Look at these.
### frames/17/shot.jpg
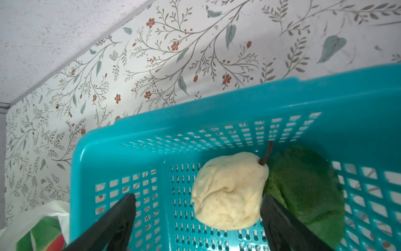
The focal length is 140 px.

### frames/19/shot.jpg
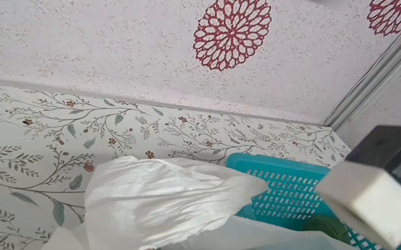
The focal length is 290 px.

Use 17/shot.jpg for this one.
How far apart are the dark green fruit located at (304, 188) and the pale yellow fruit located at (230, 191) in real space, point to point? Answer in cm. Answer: 5.5 centimeters
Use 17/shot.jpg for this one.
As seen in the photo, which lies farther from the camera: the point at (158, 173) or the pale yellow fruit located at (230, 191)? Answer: the point at (158, 173)
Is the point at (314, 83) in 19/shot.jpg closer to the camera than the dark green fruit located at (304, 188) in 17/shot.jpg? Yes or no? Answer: no
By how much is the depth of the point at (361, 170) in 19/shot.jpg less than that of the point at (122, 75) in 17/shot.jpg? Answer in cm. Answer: 13.1 centimeters
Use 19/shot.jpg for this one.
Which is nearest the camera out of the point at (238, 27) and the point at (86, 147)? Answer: the point at (86, 147)
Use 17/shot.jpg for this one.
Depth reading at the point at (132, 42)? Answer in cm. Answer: 27.2 centimeters
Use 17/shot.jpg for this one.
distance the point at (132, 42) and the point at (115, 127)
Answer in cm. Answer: 21.7 centimeters
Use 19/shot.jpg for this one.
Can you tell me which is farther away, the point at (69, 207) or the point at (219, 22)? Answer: the point at (219, 22)
